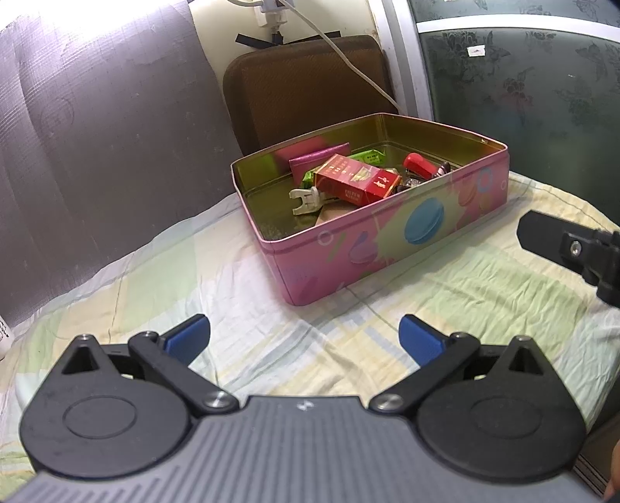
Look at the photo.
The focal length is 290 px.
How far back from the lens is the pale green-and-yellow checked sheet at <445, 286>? 232 millimetres
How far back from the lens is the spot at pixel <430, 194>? 246 millimetres
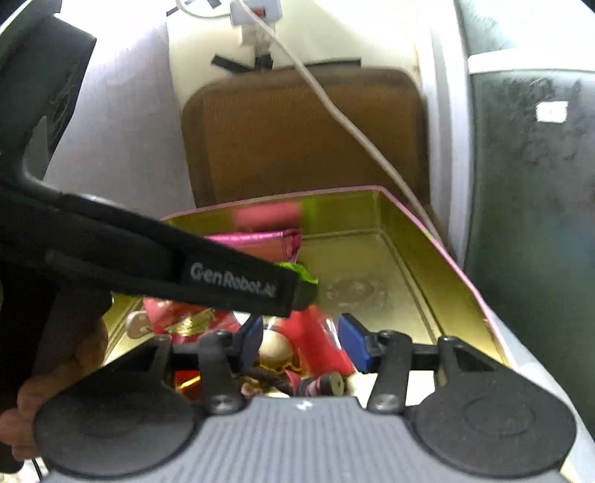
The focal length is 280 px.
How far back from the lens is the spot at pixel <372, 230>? 361 millimetres
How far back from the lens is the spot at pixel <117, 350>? 220 millimetres
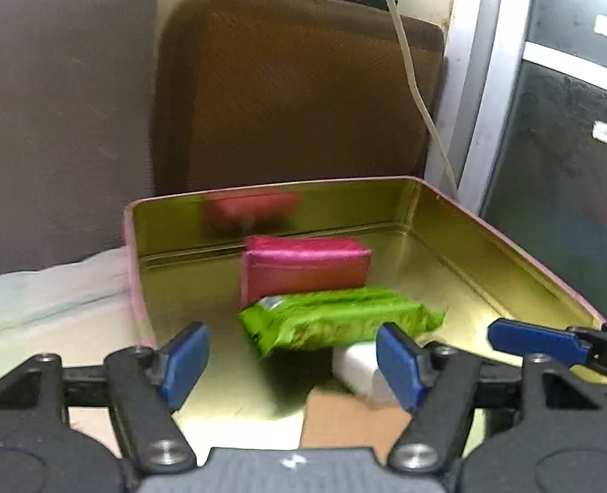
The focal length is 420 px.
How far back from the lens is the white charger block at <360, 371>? 252 millimetres
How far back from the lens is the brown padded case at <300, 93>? 418 millimetres
